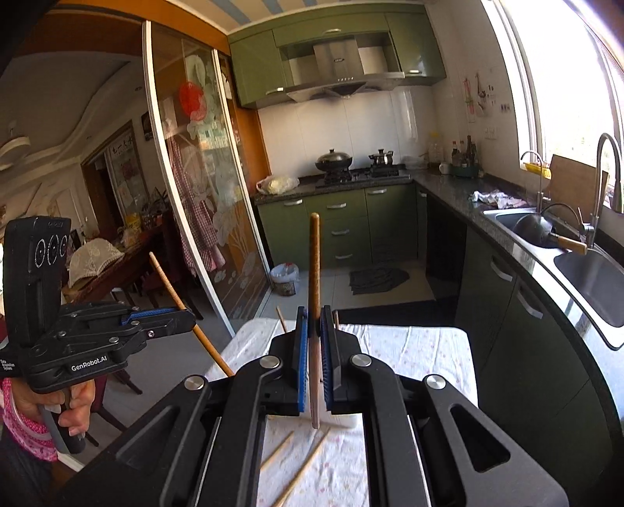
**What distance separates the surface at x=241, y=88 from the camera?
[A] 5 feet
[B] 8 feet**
[A] 5 feet

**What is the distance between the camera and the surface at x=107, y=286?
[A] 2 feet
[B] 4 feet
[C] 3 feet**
[B] 4 feet

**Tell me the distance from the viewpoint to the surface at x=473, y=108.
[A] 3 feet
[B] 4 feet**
[B] 4 feet

